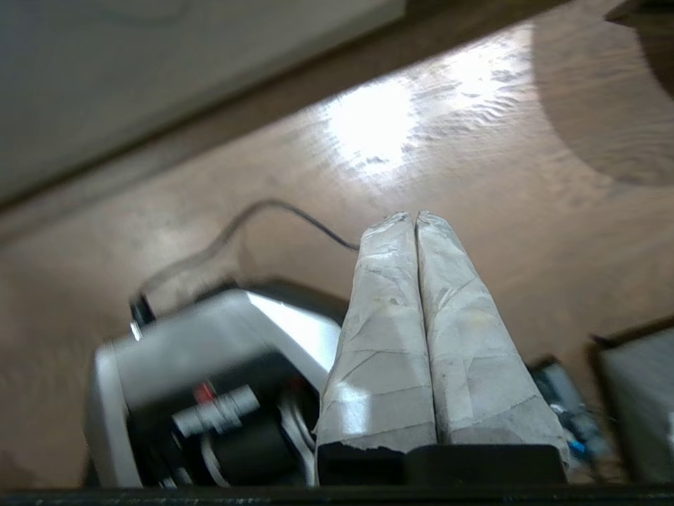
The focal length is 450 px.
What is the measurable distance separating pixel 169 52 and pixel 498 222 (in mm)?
677

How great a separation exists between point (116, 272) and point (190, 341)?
352 mm

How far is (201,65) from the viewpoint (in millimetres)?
840

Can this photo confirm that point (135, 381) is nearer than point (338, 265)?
Yes

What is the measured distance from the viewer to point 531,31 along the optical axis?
77.3 centimetres

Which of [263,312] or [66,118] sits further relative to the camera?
[66,118]

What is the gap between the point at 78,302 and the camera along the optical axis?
3.094 feet

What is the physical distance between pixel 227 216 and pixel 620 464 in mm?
913

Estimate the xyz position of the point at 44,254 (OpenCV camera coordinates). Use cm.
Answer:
(-57.0, 0.3, 93.4)

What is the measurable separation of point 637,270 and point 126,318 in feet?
3.303

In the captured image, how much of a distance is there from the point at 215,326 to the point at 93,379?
0.207 metres

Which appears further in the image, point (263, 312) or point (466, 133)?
point (466, 133)

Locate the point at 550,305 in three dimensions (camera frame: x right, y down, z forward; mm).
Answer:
(415, 102, 848)

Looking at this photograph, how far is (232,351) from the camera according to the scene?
26.10 inches

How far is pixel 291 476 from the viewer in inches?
28.69

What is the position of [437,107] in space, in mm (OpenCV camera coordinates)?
(183, -265, 810)

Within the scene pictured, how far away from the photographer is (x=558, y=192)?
2.664 ft

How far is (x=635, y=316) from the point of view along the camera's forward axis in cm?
83.7

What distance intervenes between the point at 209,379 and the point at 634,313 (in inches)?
30.88

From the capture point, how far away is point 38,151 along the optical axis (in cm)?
89.8

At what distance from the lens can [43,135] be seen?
2.927 feet
